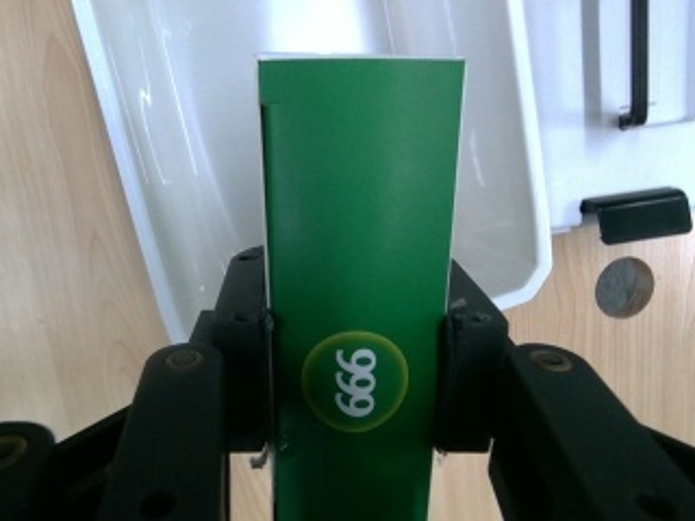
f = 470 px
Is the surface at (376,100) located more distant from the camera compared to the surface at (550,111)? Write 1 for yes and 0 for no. 0
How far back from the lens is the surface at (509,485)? About 73 millimeters.
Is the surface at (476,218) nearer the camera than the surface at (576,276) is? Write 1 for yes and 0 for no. 1
